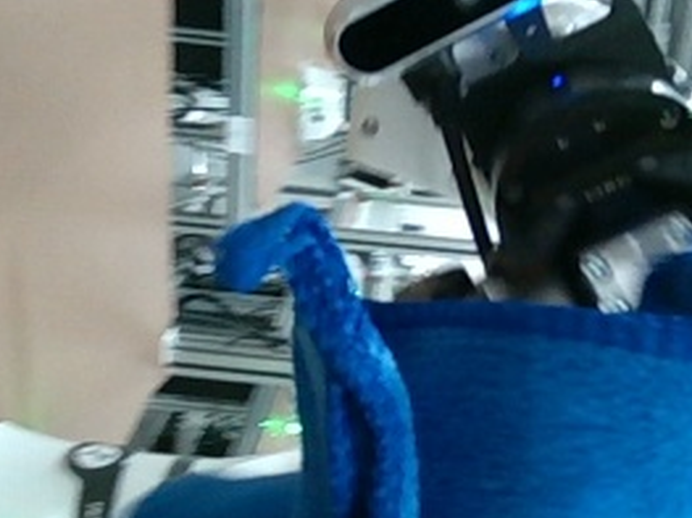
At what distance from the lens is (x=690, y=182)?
9.56 inches

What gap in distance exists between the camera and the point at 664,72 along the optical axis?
0.286m

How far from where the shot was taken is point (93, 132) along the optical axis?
1273 millimetres

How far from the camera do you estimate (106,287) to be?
53.99 inches

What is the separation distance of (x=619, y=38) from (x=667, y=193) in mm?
64

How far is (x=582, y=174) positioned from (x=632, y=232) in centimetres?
2.3

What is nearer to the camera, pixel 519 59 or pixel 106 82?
pixel 519 59

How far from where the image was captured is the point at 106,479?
3.188 feet

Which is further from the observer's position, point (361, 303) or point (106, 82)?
point (106, 82)

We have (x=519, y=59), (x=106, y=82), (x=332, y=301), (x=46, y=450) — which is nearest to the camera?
(x=332, y=301)

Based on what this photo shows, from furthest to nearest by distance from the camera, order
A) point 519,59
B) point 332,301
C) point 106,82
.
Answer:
point 106,82, point 519,59, point 332,301

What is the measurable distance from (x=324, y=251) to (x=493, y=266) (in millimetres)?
133

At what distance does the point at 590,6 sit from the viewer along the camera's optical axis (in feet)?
0.934

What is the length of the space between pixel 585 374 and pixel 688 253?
0.058 m

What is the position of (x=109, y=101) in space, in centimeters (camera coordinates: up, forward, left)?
(19.8, 131.8, 29.3)

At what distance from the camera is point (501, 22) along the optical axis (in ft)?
0.948

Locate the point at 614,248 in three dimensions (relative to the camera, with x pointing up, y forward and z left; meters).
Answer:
(0.003, 0.239, -0.064)

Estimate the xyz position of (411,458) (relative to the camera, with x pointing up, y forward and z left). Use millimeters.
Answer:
(-29, 150, -10)

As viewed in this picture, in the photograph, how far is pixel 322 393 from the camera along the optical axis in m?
0.152

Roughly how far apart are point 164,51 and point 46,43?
448 millimetres

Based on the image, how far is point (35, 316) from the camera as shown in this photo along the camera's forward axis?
1.143m

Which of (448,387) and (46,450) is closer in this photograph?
(448,387)
